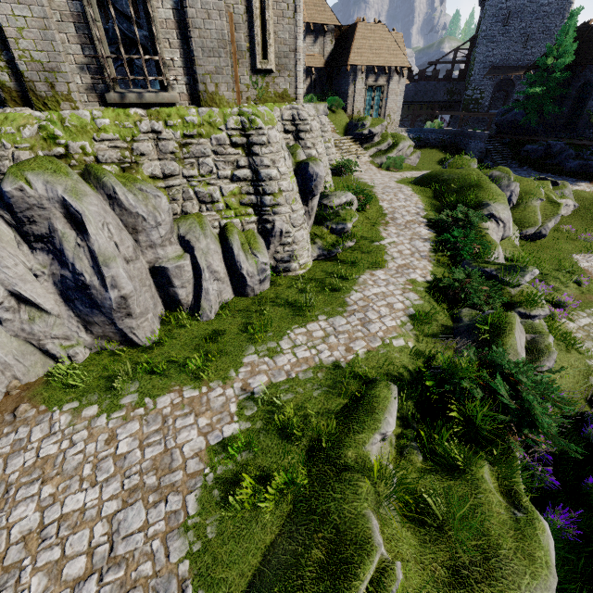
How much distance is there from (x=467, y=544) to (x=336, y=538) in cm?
176

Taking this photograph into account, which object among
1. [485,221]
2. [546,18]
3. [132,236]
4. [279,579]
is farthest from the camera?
[546,18]

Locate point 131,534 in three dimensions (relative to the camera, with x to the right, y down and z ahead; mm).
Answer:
(-2580, 3707, 4625)

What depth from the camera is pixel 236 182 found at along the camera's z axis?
30.3ft

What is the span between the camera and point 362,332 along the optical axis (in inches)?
323

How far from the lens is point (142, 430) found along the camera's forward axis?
5.98 m

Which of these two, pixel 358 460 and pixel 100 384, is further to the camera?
pixel 100 384

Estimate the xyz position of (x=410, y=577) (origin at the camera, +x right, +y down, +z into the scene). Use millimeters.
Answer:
(1508, 3705, 3906)

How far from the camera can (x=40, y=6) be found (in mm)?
6285

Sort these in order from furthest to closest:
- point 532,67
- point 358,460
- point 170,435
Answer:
1. point 532,67
2. point 170,435
3. point 358,460

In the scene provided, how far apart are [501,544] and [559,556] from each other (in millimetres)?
3499

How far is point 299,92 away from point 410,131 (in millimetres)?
26648

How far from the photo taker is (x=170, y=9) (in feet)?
23.9

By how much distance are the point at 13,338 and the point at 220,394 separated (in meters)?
5.06

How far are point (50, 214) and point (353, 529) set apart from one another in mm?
8406

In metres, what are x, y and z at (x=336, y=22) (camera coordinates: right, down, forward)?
(3.60, -24.46, 26.48)

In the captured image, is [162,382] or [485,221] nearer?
[162,382]

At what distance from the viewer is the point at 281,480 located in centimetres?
486

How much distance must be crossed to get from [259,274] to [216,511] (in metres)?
6.13

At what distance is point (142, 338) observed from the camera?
7648 millimetres

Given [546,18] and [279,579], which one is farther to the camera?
[546,18]

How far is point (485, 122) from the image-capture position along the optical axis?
151 feet

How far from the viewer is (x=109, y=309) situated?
6906 millimetres
